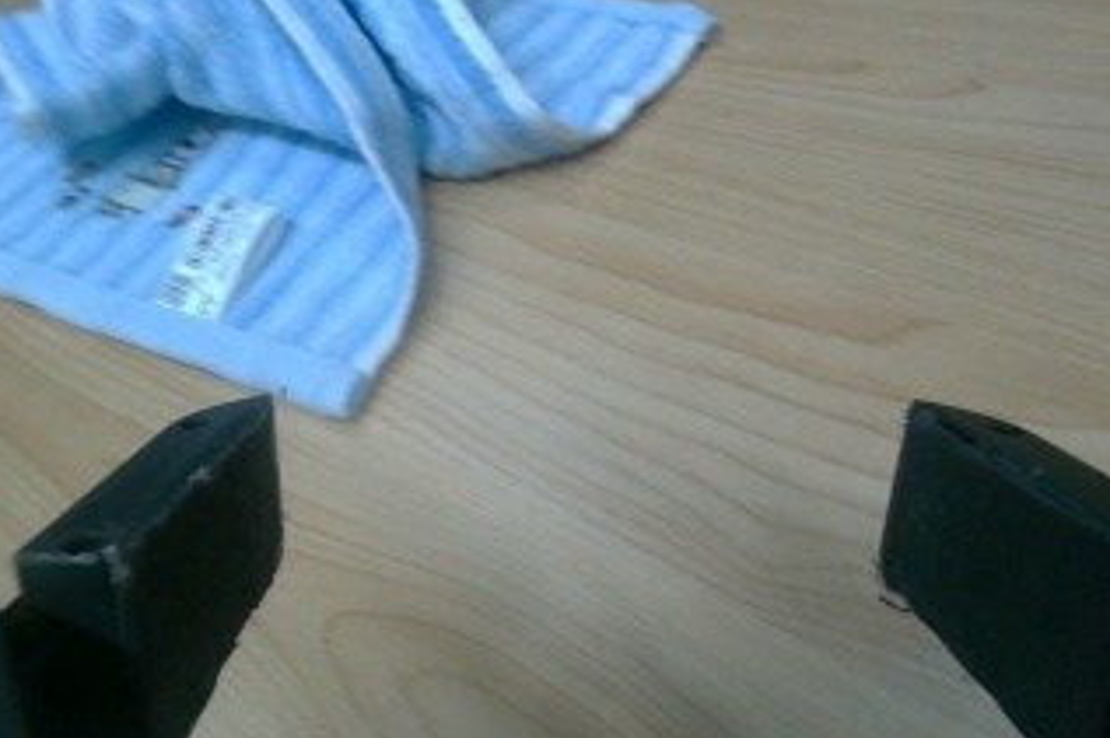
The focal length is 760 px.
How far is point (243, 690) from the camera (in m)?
0.150
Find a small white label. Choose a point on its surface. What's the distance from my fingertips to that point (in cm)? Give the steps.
Where the fingertips would meet: pixel (566, 449), depth ≈ 11.2 cm
Small white label: pixel (222, 253), depth ≈ 21.9 cm
Ahead = object depth - fingertip depth = 21.9 - 11.2 = 10.7 cm
Right of the fingertips ≈ -9.1 cm
Down from the fingertips ≈ -5.0 cm
Distance = √(ahead² + right² + down²) = √(10.7² + (-9.1)² + (-5.0)²) = 14.9 cm
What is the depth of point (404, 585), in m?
0.157
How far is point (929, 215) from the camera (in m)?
0.195
